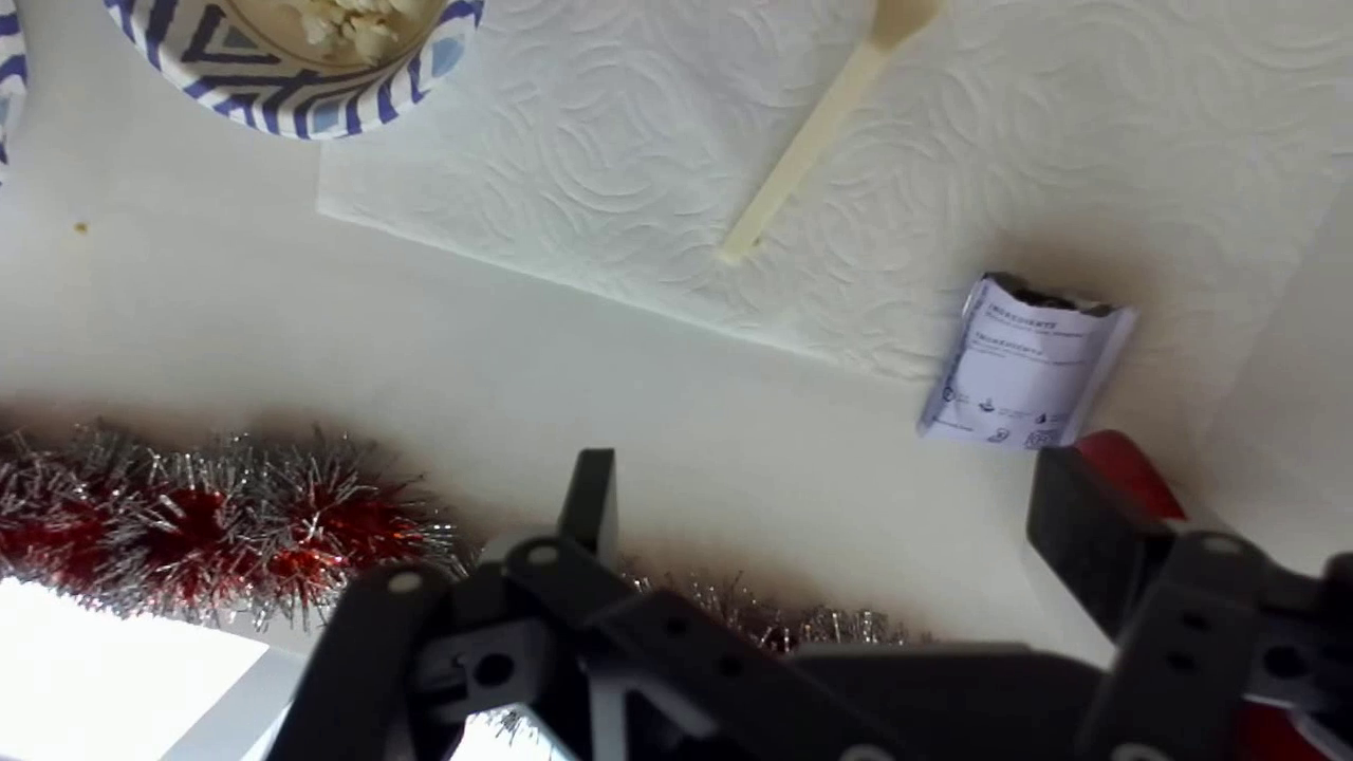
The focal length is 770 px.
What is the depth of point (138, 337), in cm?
35.5
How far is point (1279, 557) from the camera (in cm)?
31.5
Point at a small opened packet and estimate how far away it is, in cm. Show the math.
Location: (1024, 370)
Edges: (956, 343), (1093, 397)
Apparent size = √((1093 - 956)² + (397 - 343)²) = 147 px
Physical size ≈ 5.8 cm
Distance = focal length · physical size / apparent size = 770 · 5.8 / 147 = 30.4 cm
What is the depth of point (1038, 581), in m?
0.335
